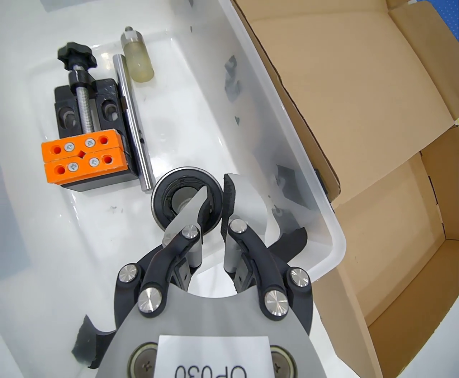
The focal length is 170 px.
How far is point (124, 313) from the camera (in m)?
0.060
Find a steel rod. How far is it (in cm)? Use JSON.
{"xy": [131, 121], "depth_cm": 17.9}
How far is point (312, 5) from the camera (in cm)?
19.3
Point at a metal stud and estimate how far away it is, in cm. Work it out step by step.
Location: (137, 63)
Edge pixels: (127, 26), (144, 82)
Size in the image = sqrt((144 - 127)^2 + (82 - 26)^2) = 59 px
Real size: about 6.5 cm
Distance from the camera = focal length * real size / size in the image = 170 * 6.5 / 59 = 18.7 cm
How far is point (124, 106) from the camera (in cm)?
18.1
